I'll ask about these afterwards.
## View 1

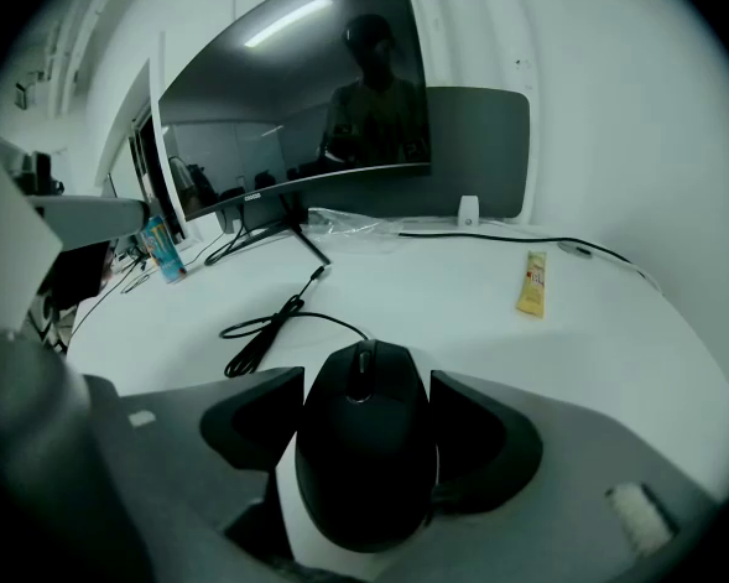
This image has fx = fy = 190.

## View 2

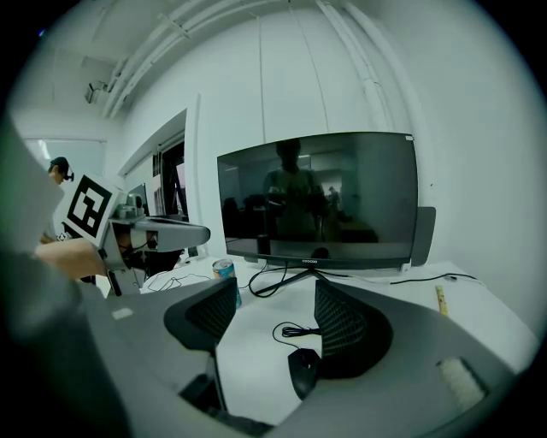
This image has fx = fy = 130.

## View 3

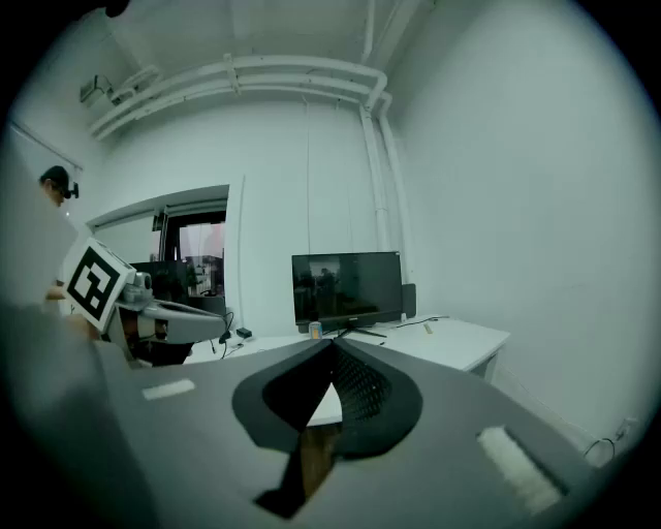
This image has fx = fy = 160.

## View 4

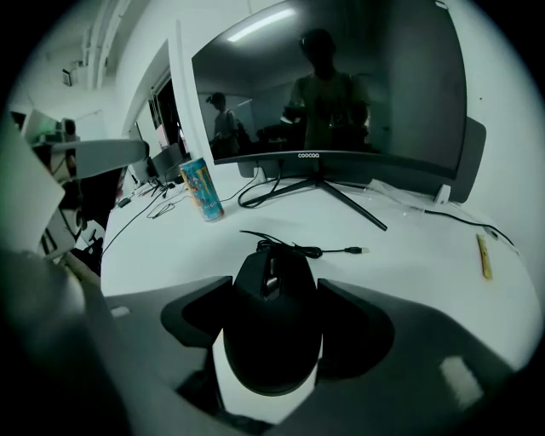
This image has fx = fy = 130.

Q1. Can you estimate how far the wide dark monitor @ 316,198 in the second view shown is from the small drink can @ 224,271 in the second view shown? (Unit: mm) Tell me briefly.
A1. 299 millimeters or so.

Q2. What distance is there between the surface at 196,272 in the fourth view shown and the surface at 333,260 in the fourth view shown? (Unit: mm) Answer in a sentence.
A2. That's roughly 215 millimeters.

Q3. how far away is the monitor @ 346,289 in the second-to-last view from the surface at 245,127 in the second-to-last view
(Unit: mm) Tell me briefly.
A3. Roughly 1562 millimeters.

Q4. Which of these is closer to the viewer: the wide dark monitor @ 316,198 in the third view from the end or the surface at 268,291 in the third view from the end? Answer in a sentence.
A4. It's the wide dark monitor @ 316,198 in the third view from the end.

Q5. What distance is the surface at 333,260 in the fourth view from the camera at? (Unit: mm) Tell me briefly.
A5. 169 millimeters.

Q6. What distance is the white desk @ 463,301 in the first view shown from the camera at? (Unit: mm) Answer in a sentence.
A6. It's about 171 millimeters away.

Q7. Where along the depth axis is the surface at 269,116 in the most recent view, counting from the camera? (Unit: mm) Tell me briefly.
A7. Close to 229 millimeters.

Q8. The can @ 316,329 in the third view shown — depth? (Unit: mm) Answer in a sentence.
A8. The can @ 316,329 in the third view shown sits about 614 millimeters away.

